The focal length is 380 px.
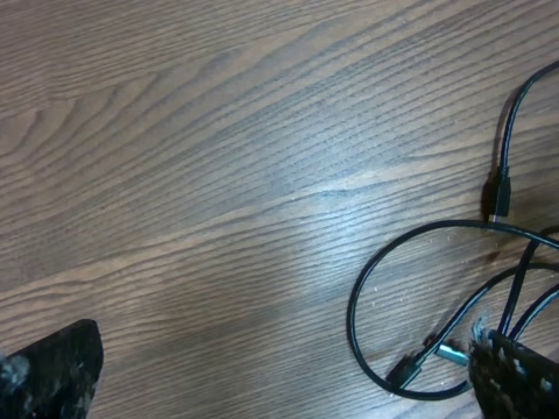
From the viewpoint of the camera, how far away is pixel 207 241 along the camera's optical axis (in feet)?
0.902

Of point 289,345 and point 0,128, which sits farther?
point 0,128

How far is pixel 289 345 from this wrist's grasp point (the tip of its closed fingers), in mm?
181

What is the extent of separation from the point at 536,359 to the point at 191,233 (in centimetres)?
23.3

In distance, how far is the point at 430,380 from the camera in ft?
0.854

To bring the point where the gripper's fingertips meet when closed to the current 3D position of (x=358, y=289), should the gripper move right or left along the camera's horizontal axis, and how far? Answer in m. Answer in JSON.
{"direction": "right", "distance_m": 0.054}

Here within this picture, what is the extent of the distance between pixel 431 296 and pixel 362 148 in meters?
0.118

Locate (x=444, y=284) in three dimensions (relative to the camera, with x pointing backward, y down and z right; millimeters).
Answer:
(-267, 54, 118)

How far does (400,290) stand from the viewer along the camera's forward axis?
0.267 m

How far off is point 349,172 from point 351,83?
6.9 centimetres

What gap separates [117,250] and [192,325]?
0.252ft

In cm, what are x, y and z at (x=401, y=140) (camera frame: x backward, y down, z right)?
(-27.9, -5.2, 9.1)

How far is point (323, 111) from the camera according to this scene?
0.283m

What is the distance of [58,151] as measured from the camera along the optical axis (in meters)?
0.286

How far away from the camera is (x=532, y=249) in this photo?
0.266 m

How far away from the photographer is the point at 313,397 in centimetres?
26.2

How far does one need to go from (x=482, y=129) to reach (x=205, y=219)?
0.711 ft

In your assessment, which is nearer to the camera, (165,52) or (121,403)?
(121,403)

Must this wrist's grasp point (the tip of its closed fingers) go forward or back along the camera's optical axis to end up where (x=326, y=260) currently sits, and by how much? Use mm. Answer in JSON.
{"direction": "forward", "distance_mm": 176}

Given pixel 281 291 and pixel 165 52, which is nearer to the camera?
pixel 281 291

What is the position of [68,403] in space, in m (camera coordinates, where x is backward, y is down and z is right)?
(-0.084, 0.043, -0.046)

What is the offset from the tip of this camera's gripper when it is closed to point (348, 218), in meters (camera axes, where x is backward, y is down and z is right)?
(-0.179, -0.028, 0.048)

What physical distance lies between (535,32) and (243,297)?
301 millimetres

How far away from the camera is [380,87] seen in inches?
11.16

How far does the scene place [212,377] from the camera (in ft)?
0.870
